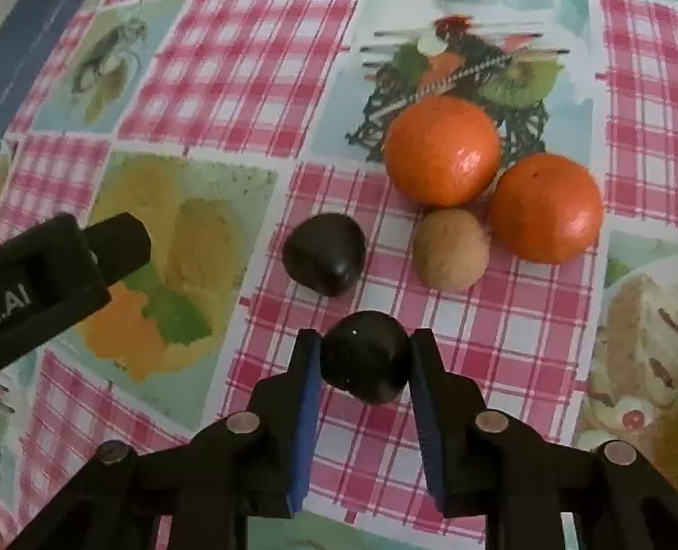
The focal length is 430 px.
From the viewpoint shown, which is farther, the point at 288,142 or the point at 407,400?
the point at 288,142

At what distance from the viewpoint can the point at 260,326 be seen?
164 mm

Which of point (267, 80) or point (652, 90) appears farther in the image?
point (267, 80)

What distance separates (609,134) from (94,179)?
10.21 inches

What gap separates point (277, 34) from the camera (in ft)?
0.650

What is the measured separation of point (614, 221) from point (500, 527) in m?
0.122

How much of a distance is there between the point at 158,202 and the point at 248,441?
0.151 metres

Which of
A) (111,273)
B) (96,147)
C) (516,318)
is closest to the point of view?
(111,273)

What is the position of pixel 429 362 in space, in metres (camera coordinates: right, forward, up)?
(0.022, 0.101, -0.022)

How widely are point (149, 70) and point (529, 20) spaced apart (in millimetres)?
217

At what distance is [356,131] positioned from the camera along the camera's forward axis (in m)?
0.171

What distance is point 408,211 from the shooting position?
0.513 feet

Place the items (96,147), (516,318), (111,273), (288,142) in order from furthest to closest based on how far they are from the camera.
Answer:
(96,147)
(288,142)
(516,318)
(111,273)

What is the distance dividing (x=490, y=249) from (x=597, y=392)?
0.064 m

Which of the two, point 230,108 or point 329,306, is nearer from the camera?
point 329,306

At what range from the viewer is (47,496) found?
0.176m

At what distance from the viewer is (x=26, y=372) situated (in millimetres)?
202

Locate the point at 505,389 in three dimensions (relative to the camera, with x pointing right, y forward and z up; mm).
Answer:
(55, 132, -39)

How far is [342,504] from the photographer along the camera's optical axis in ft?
0.453

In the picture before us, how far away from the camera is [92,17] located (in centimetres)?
27.4

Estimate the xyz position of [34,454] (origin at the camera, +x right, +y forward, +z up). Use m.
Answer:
(-0.175, 0.186, -0.108)

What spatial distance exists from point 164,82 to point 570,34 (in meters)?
0.217

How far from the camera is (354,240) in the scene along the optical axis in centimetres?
14.2
